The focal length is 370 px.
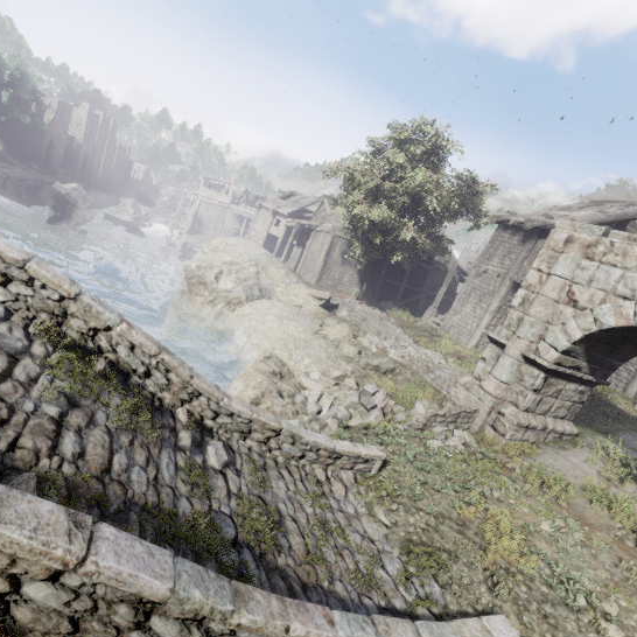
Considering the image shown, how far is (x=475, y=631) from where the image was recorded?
5.25 meters

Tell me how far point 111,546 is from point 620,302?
1101 centimetres

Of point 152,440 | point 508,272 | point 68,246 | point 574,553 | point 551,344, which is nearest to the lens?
point 152,440

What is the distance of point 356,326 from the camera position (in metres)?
20.7

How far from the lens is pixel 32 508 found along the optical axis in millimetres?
2388

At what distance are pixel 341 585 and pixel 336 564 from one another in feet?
1.16

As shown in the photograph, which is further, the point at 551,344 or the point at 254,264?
the point at 254,264

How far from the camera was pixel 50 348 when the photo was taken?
16.0 ft

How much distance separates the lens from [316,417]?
35.3 ft

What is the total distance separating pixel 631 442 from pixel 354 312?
13.0 m

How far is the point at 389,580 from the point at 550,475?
5168 mm

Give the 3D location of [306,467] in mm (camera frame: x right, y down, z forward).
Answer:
(-277, 3171, 7963)

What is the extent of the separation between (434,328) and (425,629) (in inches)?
868

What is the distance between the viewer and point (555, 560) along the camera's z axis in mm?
7353

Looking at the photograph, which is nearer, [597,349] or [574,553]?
[574,553]

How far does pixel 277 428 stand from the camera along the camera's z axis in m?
7.30

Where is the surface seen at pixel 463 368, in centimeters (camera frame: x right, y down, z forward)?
(602, 207, 1587)

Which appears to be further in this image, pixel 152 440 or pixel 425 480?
pixel 425 480

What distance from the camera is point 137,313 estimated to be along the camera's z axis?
1850 cm

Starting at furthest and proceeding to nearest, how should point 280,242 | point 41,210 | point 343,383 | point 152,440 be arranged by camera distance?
point 280,242 > point 41,210 > point 343,383 > point 152,440

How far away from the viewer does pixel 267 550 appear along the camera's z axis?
518cm

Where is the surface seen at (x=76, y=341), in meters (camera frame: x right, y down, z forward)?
(-3.61, 0.34, 5.40)

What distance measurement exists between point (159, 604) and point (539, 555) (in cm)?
739
